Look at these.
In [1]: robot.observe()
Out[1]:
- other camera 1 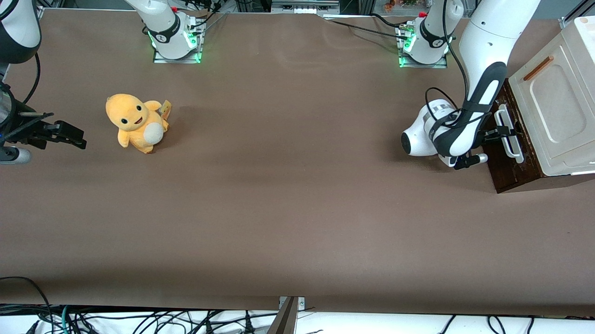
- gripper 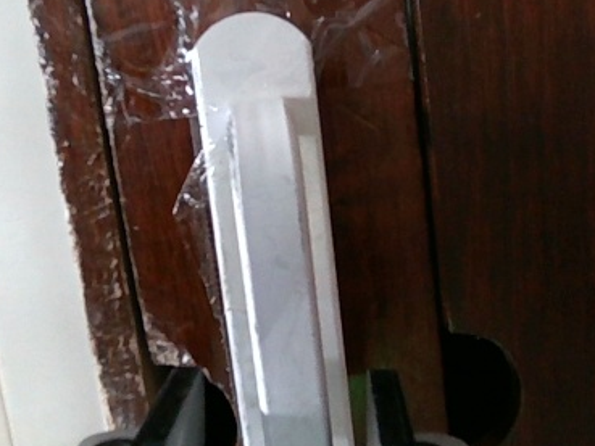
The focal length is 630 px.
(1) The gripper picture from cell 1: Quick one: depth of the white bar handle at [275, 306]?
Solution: 0.136 metres
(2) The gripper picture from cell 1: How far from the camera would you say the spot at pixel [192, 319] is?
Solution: 0.173 metres
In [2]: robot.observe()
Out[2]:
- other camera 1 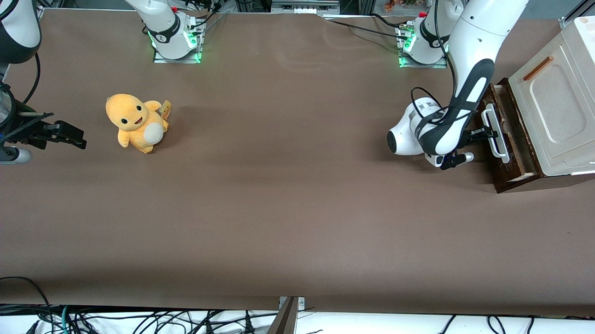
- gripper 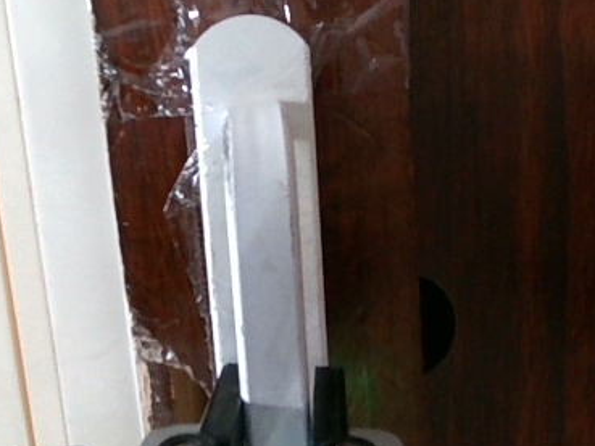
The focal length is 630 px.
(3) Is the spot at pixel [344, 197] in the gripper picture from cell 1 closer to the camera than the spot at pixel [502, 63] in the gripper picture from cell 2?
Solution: Yes
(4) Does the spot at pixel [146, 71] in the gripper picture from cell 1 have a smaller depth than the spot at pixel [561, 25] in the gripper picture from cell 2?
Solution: Yes
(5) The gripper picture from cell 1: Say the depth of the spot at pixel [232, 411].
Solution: 0.182 metres
